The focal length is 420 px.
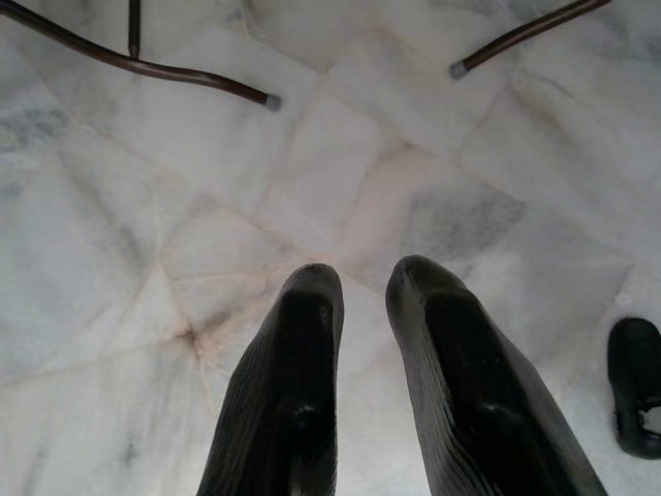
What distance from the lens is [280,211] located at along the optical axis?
74.5cm

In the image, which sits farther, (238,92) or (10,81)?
(10,81)

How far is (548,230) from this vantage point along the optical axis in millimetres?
684

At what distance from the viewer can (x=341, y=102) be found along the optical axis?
2.539 feet

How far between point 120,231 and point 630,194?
0.899m

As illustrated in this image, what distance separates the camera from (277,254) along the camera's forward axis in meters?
0.733

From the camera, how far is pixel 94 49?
0.658 meters

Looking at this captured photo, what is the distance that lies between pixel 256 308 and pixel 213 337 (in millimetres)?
91

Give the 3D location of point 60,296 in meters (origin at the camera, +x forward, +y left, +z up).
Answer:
(0.785, 0.521, -0.089)

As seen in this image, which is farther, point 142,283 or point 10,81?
point 10,81

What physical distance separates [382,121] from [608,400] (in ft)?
1.901

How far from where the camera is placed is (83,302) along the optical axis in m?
0.773

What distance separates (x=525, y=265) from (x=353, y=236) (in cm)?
28.4

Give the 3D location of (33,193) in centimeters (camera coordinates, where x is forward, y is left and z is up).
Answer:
(84.6, 61.6, 11.3)

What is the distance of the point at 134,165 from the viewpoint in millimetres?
819

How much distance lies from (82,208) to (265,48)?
48.3 cm

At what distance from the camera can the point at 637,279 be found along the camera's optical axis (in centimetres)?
65.8

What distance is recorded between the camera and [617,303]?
2.154 ft

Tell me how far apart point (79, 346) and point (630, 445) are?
3.005ft

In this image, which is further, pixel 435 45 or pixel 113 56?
pixel 435 45

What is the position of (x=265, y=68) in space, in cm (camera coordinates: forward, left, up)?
(81.8, 13.7, 35.4)
